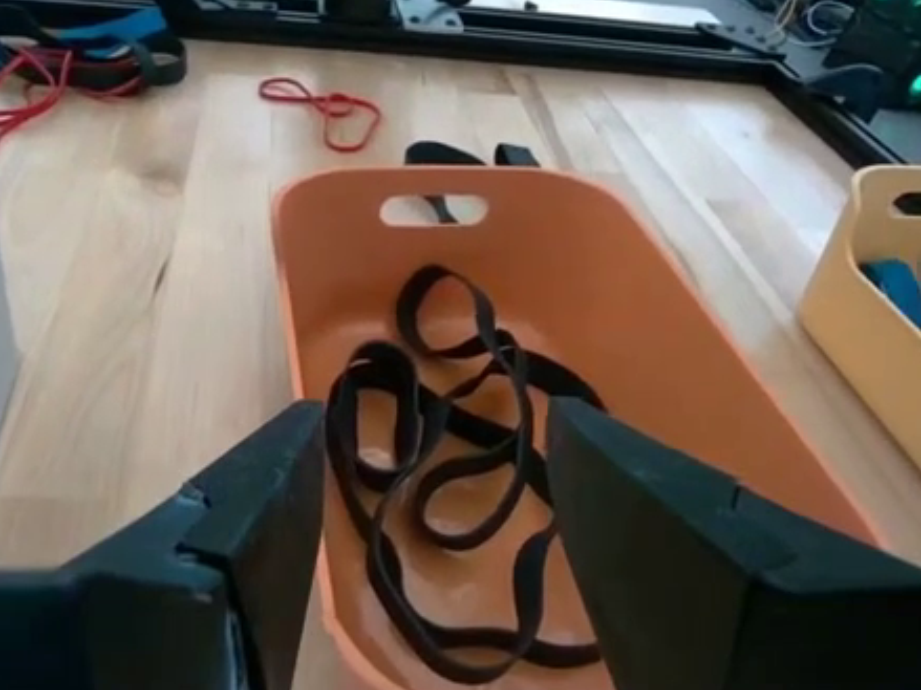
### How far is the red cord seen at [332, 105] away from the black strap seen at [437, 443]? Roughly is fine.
roughly 303mm

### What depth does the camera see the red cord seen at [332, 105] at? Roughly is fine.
roughly 478mm

